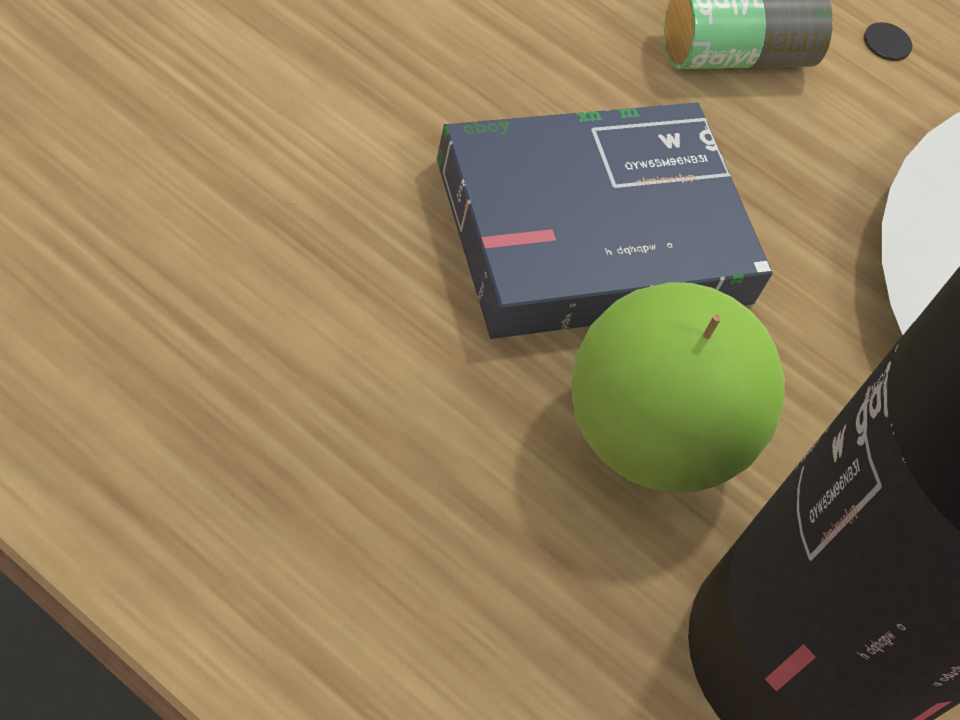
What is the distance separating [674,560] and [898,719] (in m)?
0.096

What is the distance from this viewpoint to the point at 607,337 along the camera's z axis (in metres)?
0.412

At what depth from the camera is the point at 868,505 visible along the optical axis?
0.302m

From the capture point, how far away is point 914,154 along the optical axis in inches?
20.62

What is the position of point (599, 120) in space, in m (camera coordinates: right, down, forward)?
(0.045, -0.091, 0.499)

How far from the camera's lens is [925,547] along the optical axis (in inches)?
11.41

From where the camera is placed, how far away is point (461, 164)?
18.76 inches

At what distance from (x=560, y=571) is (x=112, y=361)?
0.163 metres

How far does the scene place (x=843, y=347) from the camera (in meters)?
0.489

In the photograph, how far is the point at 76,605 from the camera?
15.42 inches

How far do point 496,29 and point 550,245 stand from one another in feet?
0.420

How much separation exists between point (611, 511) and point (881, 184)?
0.197 meters

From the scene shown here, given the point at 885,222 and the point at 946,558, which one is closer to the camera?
the point at 946,558

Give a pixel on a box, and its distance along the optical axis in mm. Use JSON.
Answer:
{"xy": [594, 213], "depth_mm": 475}

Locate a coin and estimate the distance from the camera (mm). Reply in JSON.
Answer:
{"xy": [888, 41], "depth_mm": 579}

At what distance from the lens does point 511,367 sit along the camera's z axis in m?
0.461

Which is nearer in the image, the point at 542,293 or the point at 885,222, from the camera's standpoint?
the point at 542,293

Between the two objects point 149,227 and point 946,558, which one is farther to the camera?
point 149,227

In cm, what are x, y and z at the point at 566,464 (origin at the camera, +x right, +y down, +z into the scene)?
(2.9, 3.5, 44.4)
